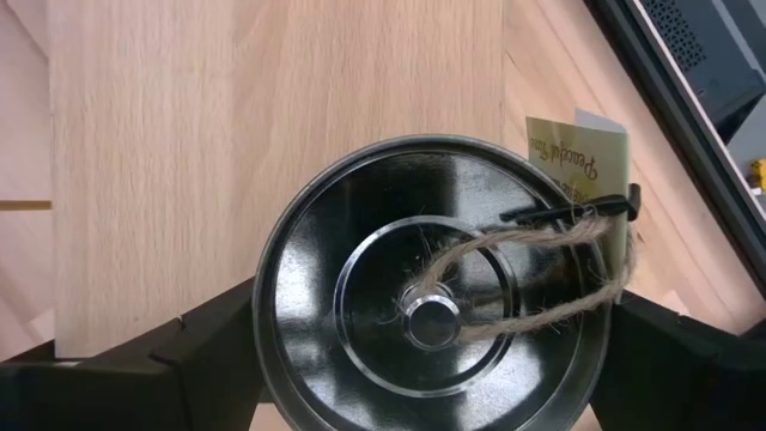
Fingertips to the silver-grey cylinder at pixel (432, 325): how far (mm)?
28 millimeters
